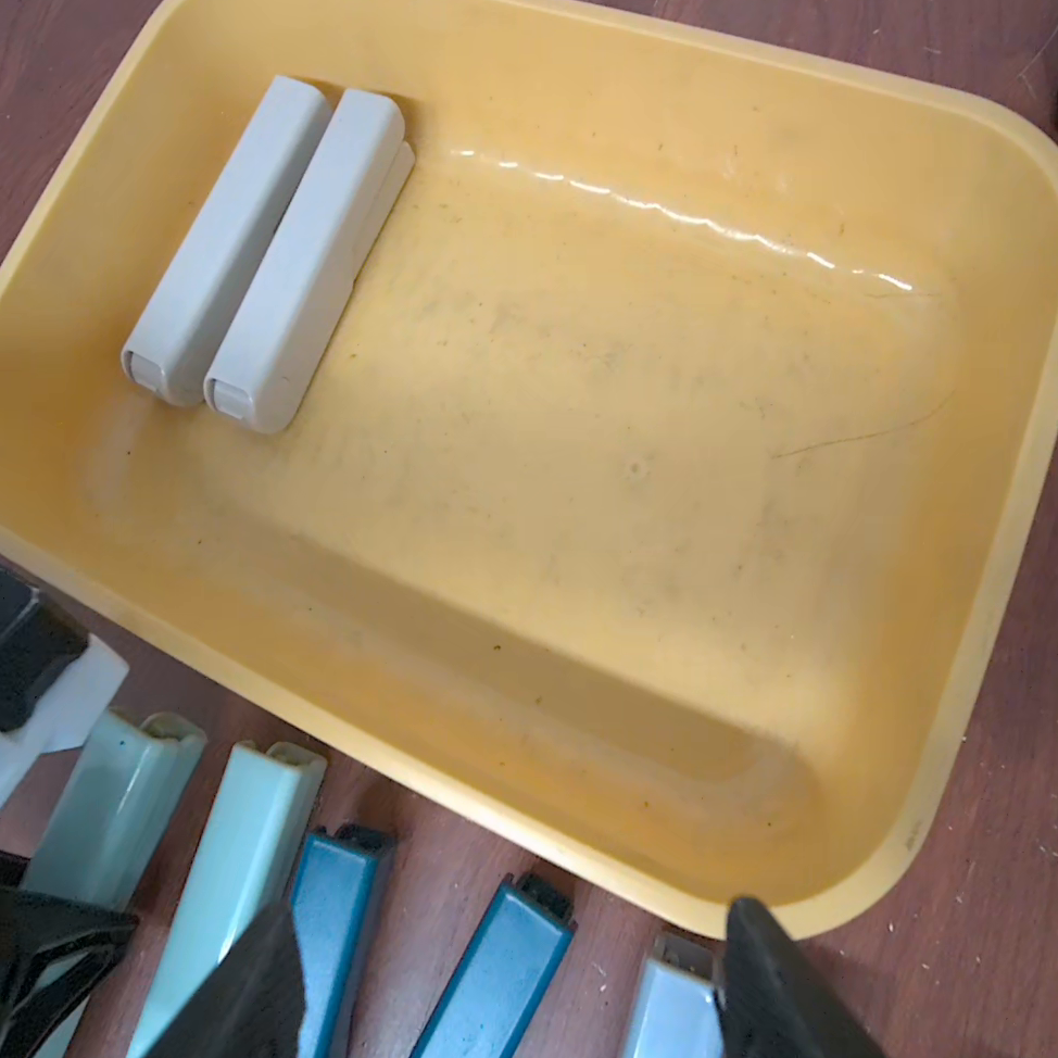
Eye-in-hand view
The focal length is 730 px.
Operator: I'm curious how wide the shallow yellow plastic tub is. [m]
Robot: 0.352m
